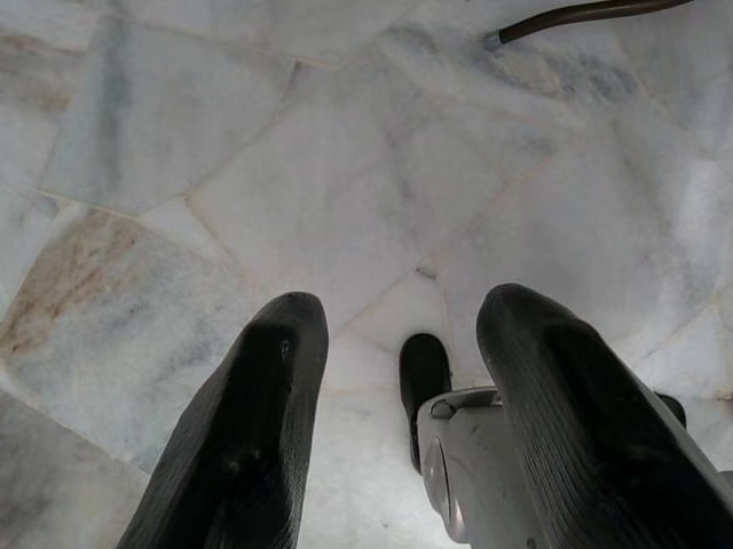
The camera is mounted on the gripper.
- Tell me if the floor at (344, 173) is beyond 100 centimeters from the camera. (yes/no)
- No.
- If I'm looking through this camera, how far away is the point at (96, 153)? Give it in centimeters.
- 74.3 centimeters.
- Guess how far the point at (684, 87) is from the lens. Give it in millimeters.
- 709 millimeters.
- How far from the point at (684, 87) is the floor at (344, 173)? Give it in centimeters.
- 53.7 centimeters.
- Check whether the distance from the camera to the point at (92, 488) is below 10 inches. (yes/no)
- No.
